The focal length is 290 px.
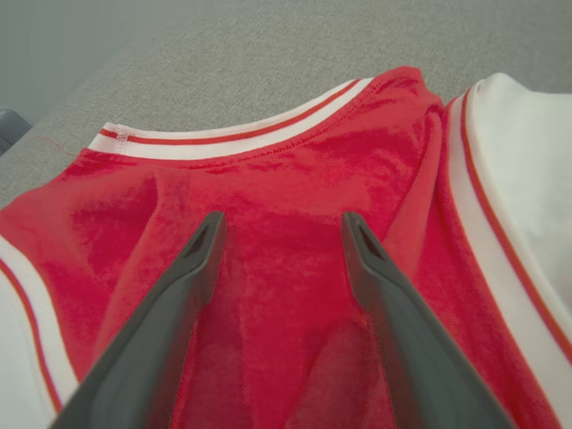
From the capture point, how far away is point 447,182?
0.124m

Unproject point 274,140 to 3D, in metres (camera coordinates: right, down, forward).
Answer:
(-0.006, -0.038, 0.150)

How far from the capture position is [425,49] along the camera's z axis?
0.190 meters

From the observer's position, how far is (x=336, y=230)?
12.2 centimetres

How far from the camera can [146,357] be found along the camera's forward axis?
61mm

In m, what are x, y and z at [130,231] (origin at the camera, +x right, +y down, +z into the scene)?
(-0.072, 0.008, 0.131)

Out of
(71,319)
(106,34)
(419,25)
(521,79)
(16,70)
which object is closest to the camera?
(71,319)

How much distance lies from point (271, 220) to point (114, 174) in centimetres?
8.5

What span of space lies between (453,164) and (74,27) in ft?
1.973

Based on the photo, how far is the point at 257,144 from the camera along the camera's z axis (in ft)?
0.495

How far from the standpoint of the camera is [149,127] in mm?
174

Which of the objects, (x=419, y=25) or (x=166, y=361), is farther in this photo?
(x=419, y=25)

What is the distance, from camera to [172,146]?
0.157 meters

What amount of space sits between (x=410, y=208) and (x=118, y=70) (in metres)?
0.227

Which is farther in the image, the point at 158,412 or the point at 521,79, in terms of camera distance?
the point at 521,79

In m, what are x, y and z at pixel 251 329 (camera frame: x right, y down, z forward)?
(-0.013, 0.042, 0.106)

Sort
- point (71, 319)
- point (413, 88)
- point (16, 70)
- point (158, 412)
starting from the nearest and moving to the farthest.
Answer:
point (158, 412) → point (71, 319) → point (413, 88) → point (16, 70)

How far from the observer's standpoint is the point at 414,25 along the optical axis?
204mm

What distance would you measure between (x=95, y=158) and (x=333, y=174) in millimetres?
124

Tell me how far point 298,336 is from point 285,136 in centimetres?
9.6

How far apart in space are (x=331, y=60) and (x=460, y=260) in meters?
0.148

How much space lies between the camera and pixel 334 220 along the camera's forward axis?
0.403 ft

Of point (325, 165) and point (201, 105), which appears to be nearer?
point (325, 165)
